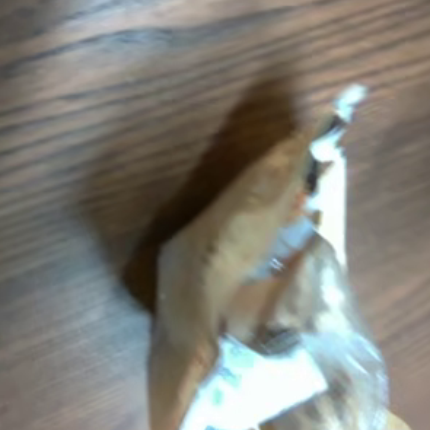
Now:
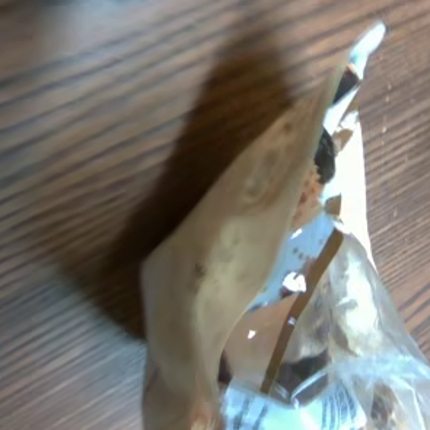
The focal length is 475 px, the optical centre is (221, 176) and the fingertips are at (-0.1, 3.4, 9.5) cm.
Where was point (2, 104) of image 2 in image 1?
[75, 111]
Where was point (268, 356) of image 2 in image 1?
[256, 320]
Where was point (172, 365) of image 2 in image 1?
[179, 325]
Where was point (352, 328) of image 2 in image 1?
[320, 310]
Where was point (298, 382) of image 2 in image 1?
[273, 342]
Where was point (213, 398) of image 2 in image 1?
[212, 342]
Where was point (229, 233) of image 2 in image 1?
[236, 223]
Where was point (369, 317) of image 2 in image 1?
[335, 301]
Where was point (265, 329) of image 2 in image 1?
[257, 298]
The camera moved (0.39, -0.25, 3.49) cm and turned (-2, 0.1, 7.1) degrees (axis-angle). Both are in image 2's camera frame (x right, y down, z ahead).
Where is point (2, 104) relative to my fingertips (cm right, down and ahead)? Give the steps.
Match in image 1: (75, 111)
Lens distortion: small
Without the rotation = (75, 111) rotated by (2, -0.1, -7.1) degrees = (65, 113)
Disparity in x = 65 - 2 = 63 px
Pixels from centre = 65 - 221 = -156 px
Depth = (focal length * move right - pixels from centre * move ahead) / disparity = (475 * 0.39 - (-156) * 3.49) / 63 = (185.25 - (-544.44)) / 63 = 729.69 / 63 = 11.6 cm
Right of the camera = (x - centre x) * depth / focal length = (2 - 221) * 11.6 / 475 = -5.3 cm
Down from the camera = (y - centre y) * depth / focal length = (104 - 176) * 11.6 / 475 = -1.8 cm
From the fingertips = (right, down, depth) - fingertips = (-5.3, -1.8, 11.6) - (-0.1, 3.4, 9.5) = (-5.2, -5.2, 2.1) cm
Between the fingers? no
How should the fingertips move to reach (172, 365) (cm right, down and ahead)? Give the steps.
Match in image 1: (179, 325)
Lens distortion: small
Without the rotation = (179, 325) rotated by (2, -0.1, -7.1) degrees = (196, 311)
Disparity in y = 311 - 365 = -54 px
Pixels from centre = 311 - 176 = 135 px
Depth = (focal length * move down - pixels from centre * move ahead) / disparity = (475 * (-0.25) - 135 * 3.49) / (-54) = (-118.75 - 471.15) / (-54) = -589.9 / (-54) = 10.9 cm
Right of the camera = (x - centre x) * depth / focal length = (172 - 221) * 10.9 / 475 = -1.1 cm
Down from the camera = (y - centre y) * depth / focal length = (365 - 176) * 10.9 / 475 = 4.3 cm
From the fingertips = (right, down, depth) - fingertips = (-1.1, 4.3, 10.9) - (-0.1, 3.4, 9.5) = (-1.0, 0.9, 1.4) cm
Between the fingers? maybe
